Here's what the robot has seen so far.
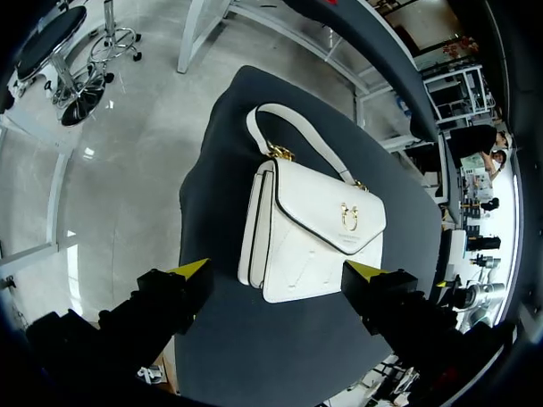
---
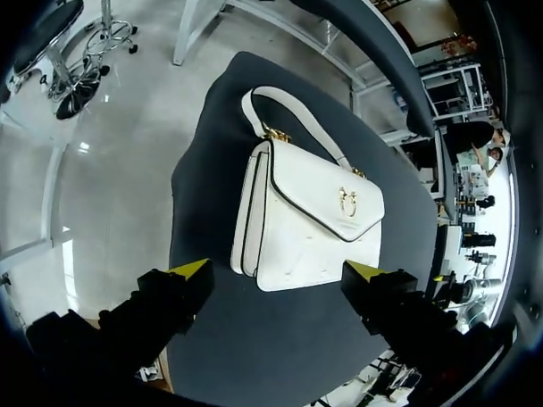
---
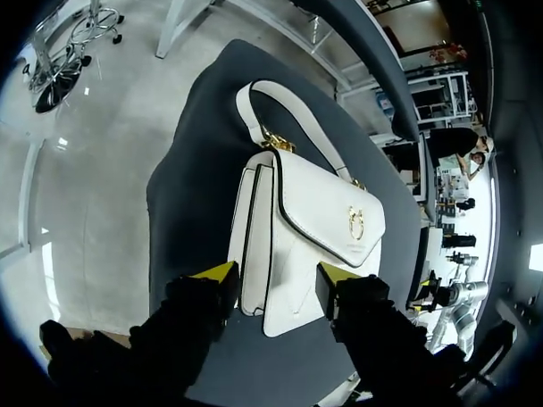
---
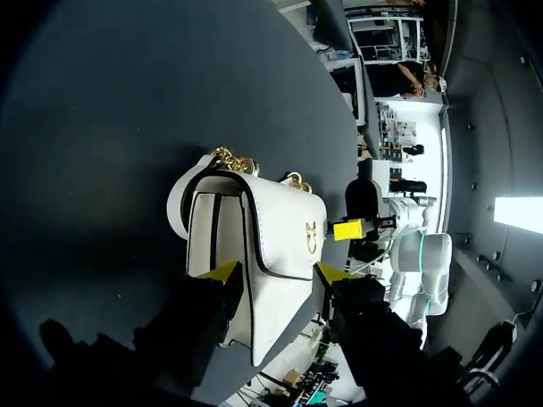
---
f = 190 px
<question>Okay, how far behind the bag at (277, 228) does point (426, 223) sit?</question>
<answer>103.4 cm</answer>
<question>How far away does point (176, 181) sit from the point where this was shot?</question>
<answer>13.5 cm</answer>
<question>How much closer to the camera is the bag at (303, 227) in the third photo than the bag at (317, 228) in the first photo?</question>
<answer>5.0 cm</answer>
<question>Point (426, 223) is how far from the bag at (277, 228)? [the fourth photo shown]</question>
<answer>163.2 cm</answer>
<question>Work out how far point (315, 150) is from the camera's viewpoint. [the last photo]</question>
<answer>35.2 cm</answer>
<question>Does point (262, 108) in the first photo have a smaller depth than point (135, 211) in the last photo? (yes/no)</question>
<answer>no</answer>
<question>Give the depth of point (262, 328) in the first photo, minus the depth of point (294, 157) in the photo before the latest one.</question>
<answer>8.0 cm</answer>
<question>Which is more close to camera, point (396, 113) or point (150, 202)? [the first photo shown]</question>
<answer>point (150, 202)</answer>
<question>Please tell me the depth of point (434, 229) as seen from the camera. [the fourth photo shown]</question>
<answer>388.5 cm</answer>
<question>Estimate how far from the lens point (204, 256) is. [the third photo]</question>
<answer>14.4 cm</answer>
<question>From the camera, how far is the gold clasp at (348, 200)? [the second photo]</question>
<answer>19.3 cm</answer>
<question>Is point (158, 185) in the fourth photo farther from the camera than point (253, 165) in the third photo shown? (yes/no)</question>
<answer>no</answer>
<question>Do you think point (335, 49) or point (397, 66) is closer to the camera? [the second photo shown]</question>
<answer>point (397, 66)</answer>
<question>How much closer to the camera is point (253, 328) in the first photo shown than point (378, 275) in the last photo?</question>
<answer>405.5 cm</answer>
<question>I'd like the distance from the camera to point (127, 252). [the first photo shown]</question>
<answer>70.2 cm</answer>
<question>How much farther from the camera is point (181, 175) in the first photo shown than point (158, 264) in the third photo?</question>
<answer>72.4 cm</answer>
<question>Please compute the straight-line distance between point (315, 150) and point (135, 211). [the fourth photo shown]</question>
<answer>32.3 cm</answer>
